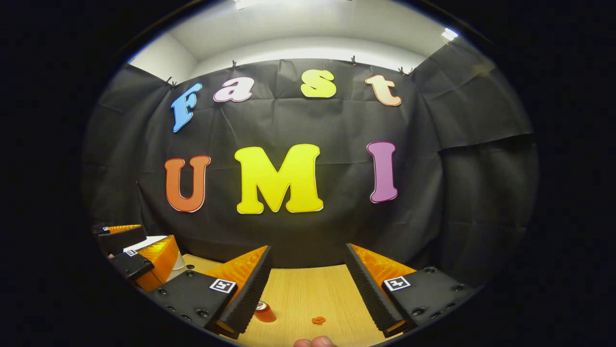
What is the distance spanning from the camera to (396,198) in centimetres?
64.7

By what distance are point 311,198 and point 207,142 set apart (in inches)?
21.76

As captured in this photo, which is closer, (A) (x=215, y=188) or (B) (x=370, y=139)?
(A) (x=215, y=188)

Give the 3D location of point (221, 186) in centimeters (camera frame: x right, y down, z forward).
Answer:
(-36.8, 3.9, 57.5)

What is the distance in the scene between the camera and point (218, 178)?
0.578 meters

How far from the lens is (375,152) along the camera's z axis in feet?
2.133

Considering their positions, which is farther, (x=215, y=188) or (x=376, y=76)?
(x=376, y=76)

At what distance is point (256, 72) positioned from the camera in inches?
26.38

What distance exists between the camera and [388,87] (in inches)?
30.21

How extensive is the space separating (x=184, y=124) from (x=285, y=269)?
997 mm

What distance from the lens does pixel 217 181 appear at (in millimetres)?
575

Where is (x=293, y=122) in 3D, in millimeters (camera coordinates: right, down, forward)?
(-69, -290, 662)

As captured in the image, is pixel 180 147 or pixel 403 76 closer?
pixel 180 147

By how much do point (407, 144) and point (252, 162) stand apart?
0.776 metres

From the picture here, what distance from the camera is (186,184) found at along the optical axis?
1.792 ft

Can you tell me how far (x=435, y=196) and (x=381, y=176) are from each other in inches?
15.53

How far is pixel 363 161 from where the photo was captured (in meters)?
0.643

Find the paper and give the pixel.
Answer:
[318,320]
